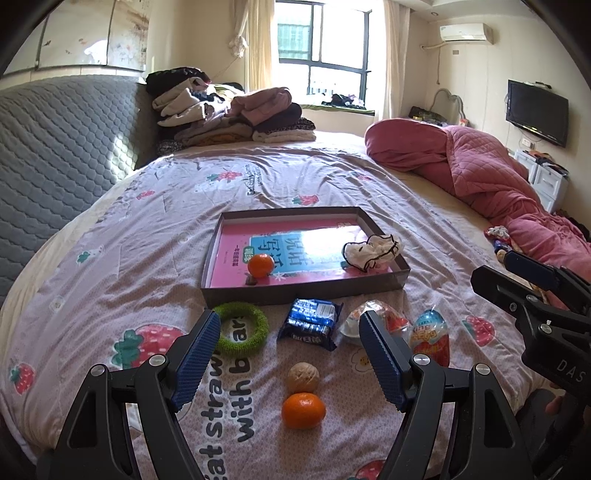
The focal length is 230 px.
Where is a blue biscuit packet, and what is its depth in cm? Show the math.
Position in the image: (310, 323)
Endpoints: (287, 316), (335, 327)
Apparent size = √((335 − 287)² + (327 − 316)²) = 49 px
Actual size ≈ 5.5 cm
Depth = focal length × actual size ÷ apparent size = 230 × 5.5 ÷ 49 = 25.8 cm
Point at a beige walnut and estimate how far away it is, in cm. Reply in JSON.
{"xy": [303, 377], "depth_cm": 20.0}
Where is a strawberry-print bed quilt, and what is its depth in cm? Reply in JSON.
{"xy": [148, 259], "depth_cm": 35.1}
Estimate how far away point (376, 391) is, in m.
0.199
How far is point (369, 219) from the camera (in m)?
0.442
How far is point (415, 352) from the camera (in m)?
0.210
